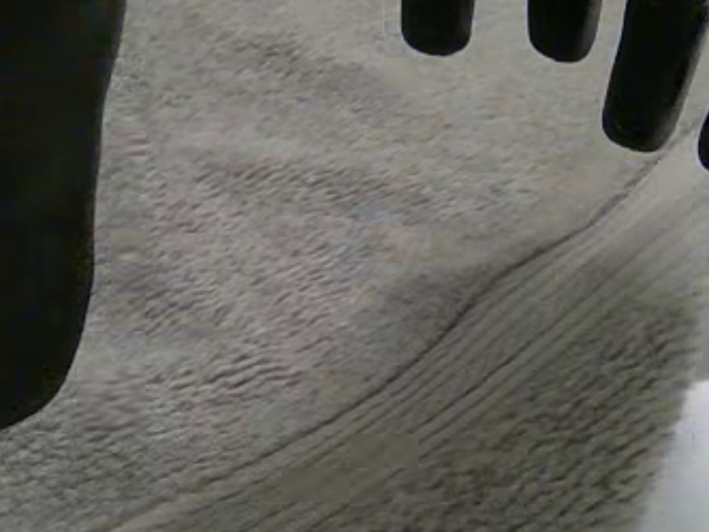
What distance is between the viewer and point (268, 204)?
230 mm

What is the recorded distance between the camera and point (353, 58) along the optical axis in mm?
297

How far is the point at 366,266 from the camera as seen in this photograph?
0.215m

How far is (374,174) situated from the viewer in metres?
0.249

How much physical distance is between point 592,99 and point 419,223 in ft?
0.366

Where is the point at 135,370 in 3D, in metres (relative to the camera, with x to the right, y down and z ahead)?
(-0.044, 0.021, 0.173)

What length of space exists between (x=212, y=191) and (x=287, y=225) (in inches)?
0.91

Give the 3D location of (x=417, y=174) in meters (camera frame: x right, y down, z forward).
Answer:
(0.019, -0.027, 0.253)

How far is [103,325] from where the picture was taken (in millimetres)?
188

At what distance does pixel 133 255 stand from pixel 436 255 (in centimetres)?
7.6

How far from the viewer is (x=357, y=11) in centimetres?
32.6

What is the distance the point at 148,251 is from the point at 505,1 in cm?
21.5

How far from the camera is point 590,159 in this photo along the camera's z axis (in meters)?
0.275

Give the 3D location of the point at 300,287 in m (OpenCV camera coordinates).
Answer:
(-0.013, 0.005, 0.206)

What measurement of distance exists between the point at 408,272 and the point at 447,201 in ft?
0.129

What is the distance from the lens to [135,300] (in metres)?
0.196

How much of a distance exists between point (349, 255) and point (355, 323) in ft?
0.092

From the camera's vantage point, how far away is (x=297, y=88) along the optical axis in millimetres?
277
